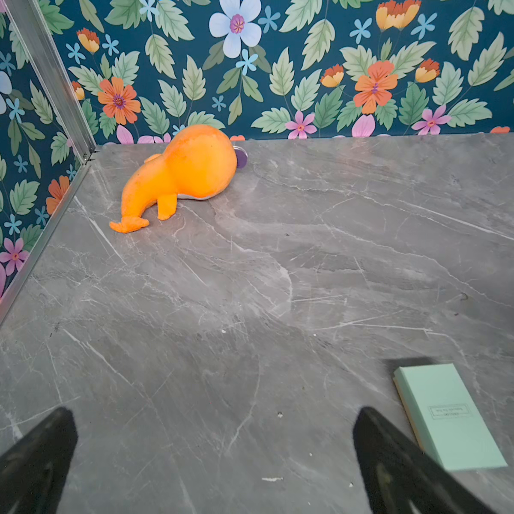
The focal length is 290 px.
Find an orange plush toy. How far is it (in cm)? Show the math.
Position in the image: (191, 172)
Endpoints: (116, 231), (228, 138)
Span in the image = sqrt((228 - 116)^2 + (231 - 138)^2) = 146 px
Real span: about 21.8 cm
Depth = focal length * real span / span in the image = 290 * 21.8 / 146 = 43.3 cm
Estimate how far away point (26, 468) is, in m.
0.069
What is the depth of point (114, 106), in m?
0.596
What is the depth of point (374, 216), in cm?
43.6
